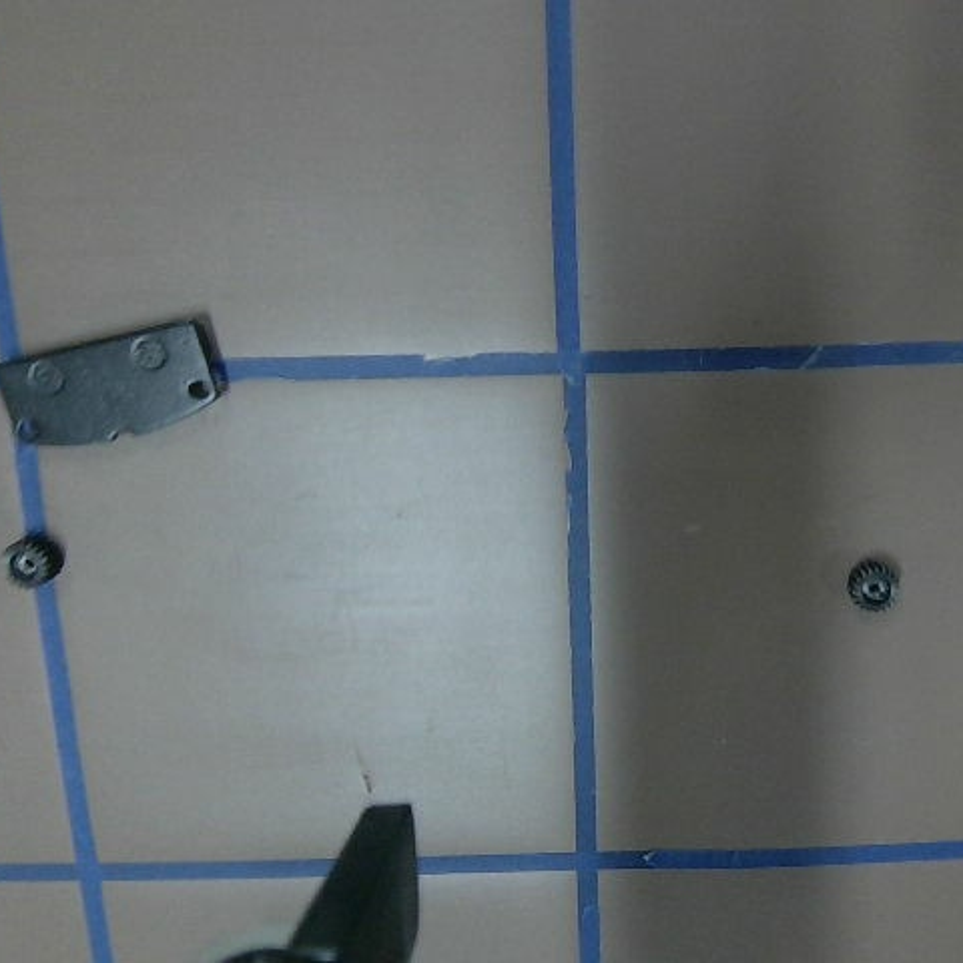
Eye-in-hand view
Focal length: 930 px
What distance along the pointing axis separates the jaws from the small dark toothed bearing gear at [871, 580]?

Approx. 0.258 metres

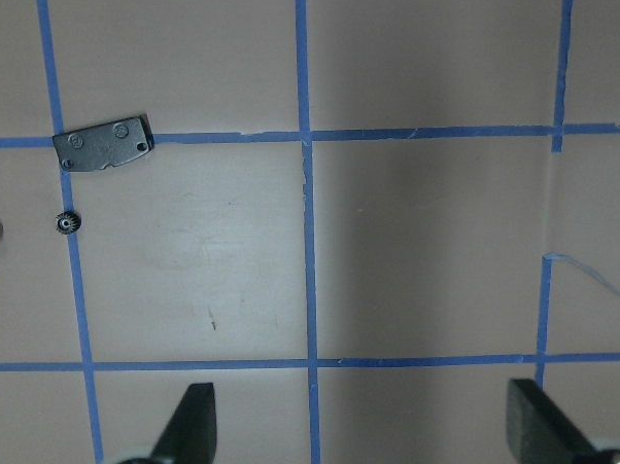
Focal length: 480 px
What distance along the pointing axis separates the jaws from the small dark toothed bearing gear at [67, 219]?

Approx. 0.314 metres

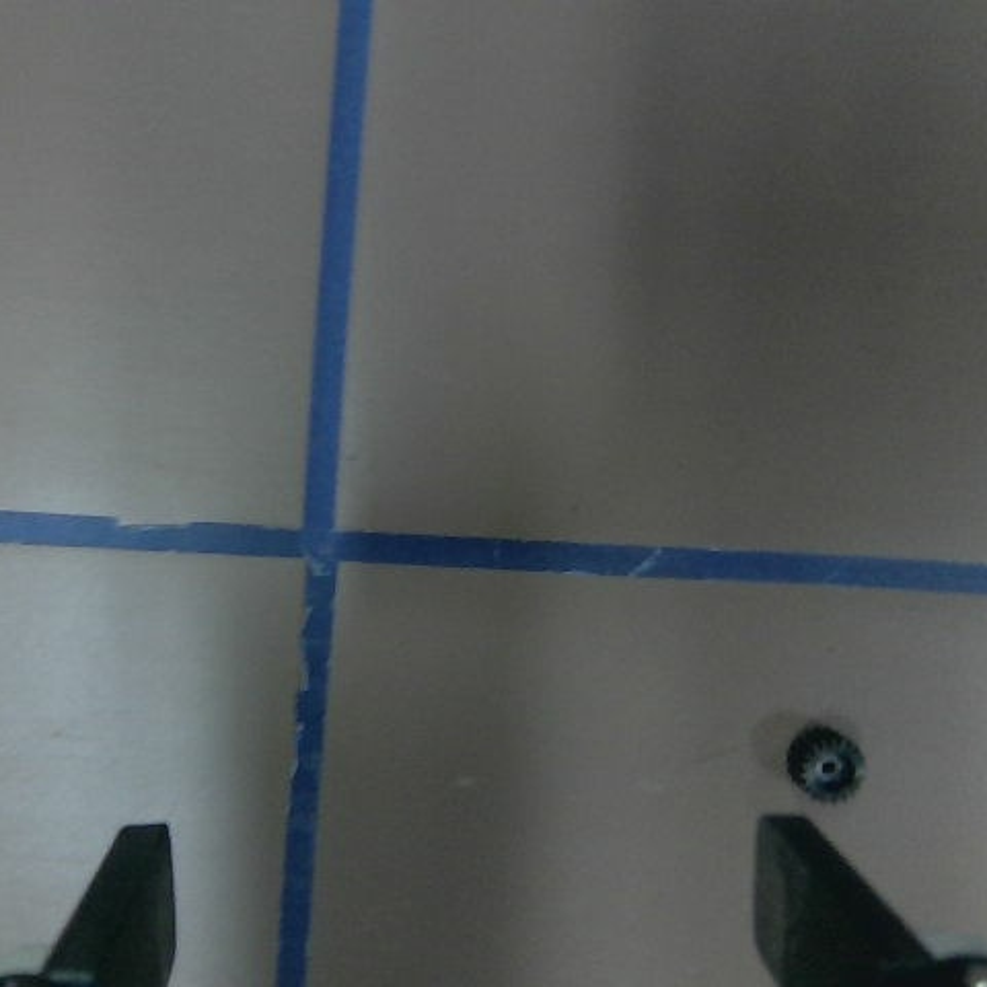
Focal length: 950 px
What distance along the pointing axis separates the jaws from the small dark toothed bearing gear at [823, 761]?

Approx. 0.147 metres

